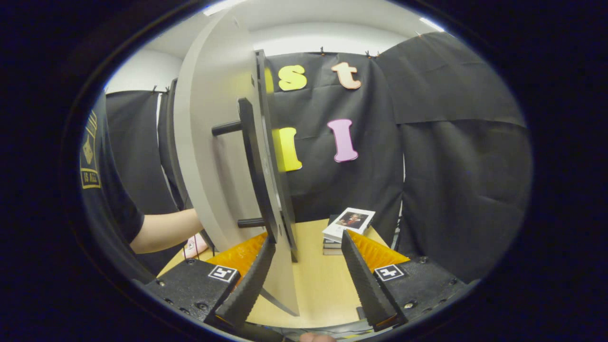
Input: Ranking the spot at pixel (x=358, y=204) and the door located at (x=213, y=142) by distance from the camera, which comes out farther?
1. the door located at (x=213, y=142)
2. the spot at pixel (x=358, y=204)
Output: 2
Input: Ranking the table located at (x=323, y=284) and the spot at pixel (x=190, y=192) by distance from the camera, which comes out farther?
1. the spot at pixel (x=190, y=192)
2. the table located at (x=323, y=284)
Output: 2
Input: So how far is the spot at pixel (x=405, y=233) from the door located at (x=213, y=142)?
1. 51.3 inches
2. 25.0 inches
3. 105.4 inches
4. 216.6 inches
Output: 1
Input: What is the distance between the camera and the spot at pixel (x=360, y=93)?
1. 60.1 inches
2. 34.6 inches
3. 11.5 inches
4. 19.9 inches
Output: 2
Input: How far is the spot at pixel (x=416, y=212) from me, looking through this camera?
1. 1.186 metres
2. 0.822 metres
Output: 2
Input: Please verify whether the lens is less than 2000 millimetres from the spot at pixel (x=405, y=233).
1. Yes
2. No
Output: 1
